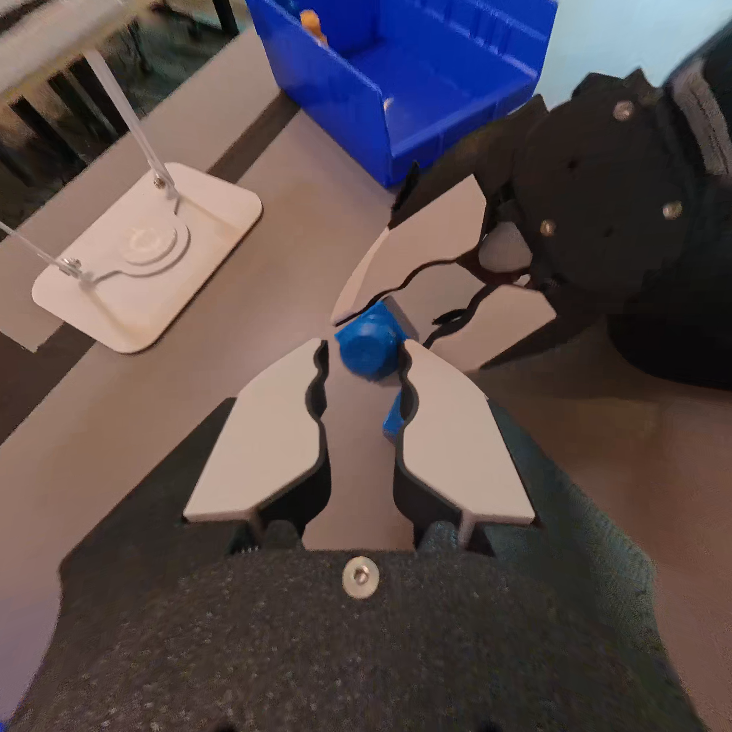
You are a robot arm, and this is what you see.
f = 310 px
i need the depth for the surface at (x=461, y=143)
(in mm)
Maybe 124 mm.

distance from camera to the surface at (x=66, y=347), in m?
Its depth is about 0.30 m.

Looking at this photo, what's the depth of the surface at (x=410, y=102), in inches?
The surface at (x=410, y=102) sits about 16 in away.

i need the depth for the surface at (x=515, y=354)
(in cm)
I'd estimate 15 cm.

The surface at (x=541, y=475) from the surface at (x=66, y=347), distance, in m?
It's about 0.41 m.

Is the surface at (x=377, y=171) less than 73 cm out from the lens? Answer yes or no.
yes

